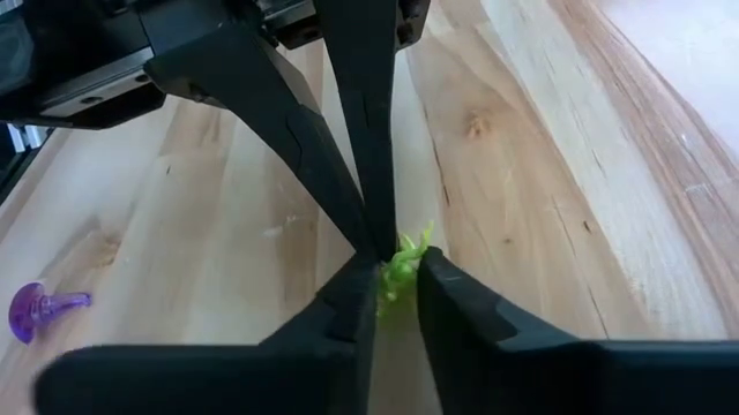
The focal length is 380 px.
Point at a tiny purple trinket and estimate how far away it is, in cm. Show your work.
Pixel: (37, 307)
Endpoints: (31, 282), (54, 318)
Span in the image = √((54 − 31)² + (318 − 282)²) = 43 px
True span ≈ 1.6 cm
Depth = focal length × true span / span in the image = 380 × 1.6 / 43 = 14.1 cm
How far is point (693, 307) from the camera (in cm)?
8.9
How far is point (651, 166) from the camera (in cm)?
11.3
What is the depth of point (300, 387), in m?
0.04
